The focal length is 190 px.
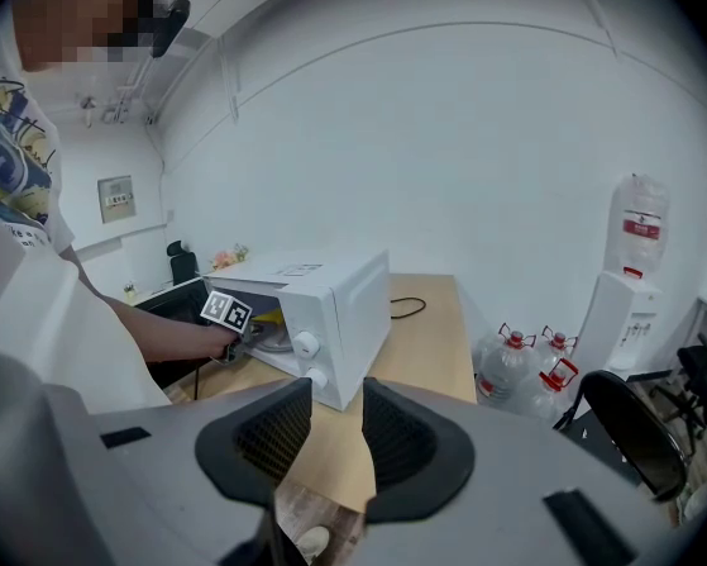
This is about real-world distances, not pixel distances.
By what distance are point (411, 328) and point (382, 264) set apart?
0.253 meters

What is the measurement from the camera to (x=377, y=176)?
0.915m

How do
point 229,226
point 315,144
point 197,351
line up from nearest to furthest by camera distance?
point 197,351 → point 315,144 → point 229,226

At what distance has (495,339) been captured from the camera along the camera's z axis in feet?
2.841

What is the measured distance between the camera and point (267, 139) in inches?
41.61

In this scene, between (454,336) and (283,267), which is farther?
(454,336)

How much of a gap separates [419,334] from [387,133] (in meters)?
0.941

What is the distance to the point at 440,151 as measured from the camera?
2.516 feet

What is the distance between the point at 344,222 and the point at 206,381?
3.189 ft

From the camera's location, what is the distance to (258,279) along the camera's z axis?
33.4 centimetres

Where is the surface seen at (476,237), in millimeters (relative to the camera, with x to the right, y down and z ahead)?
(596, -220, 841)

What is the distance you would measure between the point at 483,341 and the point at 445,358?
0.773m

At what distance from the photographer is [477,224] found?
820 mm

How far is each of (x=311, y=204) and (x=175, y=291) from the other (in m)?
0.915

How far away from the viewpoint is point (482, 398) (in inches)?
33.93

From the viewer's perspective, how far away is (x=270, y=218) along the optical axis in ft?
4.133

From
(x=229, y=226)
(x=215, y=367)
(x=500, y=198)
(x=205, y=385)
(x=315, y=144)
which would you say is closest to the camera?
(x=205, y=385)

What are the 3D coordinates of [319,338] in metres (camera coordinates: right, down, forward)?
(-0.048, 0.079, 0.262)

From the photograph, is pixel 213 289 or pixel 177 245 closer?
pixel 213 289

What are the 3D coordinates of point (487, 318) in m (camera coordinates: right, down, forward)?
(0.736, 0.190, 0.934)

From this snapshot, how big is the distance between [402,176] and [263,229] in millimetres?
1030

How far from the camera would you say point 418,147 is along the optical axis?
797 millimetres

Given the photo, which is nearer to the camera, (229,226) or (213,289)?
(213,289)
